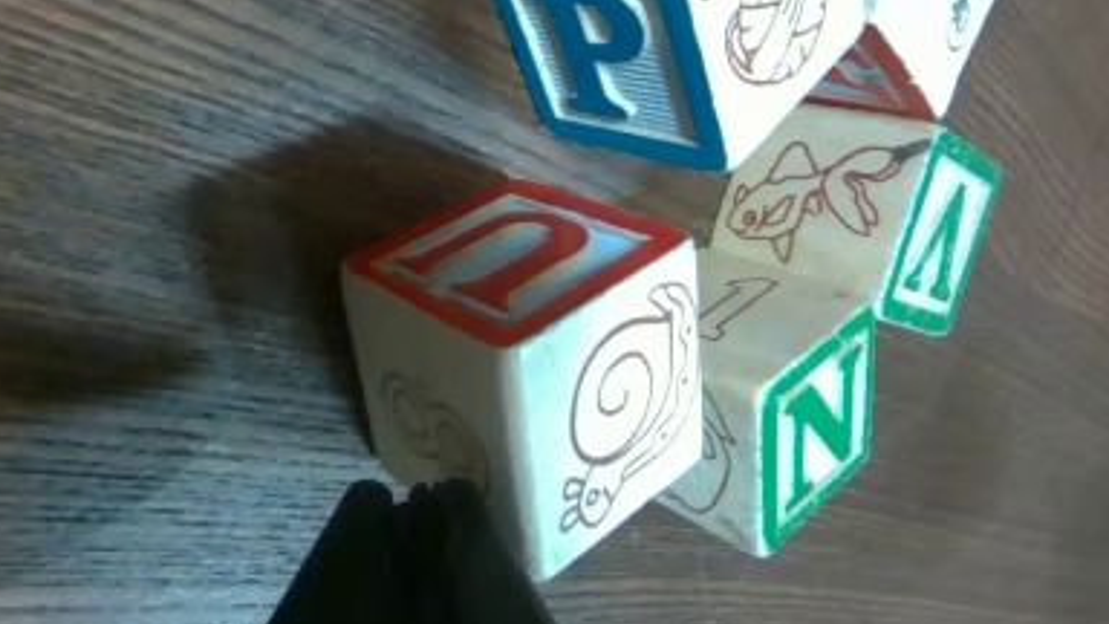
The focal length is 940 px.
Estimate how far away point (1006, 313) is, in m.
0.256
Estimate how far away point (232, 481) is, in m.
0.108
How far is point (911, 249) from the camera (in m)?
0.137
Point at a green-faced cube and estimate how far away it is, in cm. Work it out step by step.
Location: (856, 209)
Opposite edges: (828, 284), (898, 119)
Size in pixels = √((898 - 828)² + (284 - 119)²) = 179 px
True size ≈ 2.6 cm
Depth = focal length · true size / size in pixels = 940 · 2.6 / 179 = 13.7 cm
